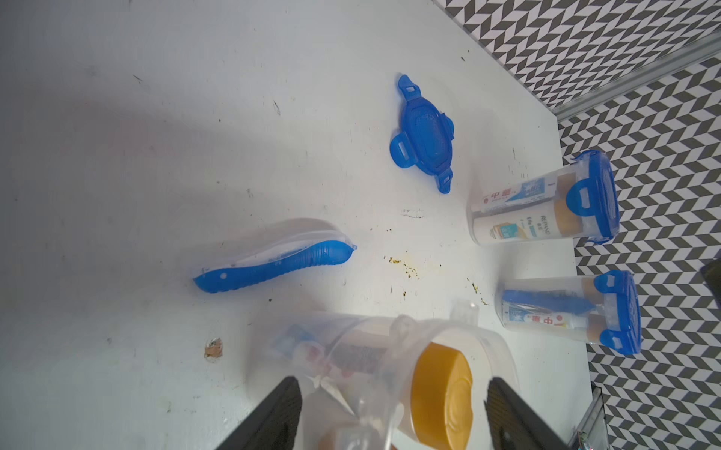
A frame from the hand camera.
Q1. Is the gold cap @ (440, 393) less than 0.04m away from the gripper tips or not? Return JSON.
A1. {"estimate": true}

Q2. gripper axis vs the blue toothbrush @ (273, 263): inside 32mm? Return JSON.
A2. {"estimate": false}

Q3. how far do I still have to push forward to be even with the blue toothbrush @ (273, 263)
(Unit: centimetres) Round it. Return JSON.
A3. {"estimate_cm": 9}

